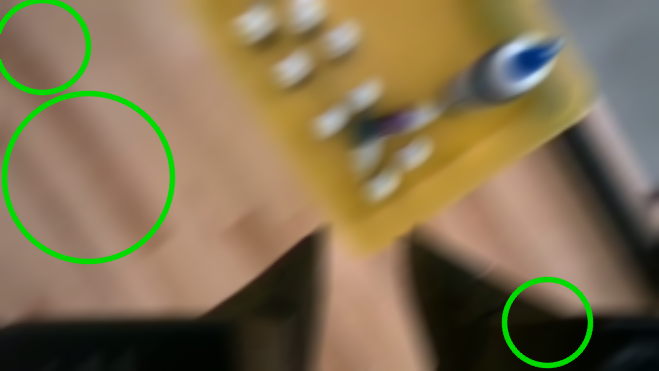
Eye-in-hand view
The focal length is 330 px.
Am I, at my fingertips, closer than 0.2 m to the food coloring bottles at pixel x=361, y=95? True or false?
True.
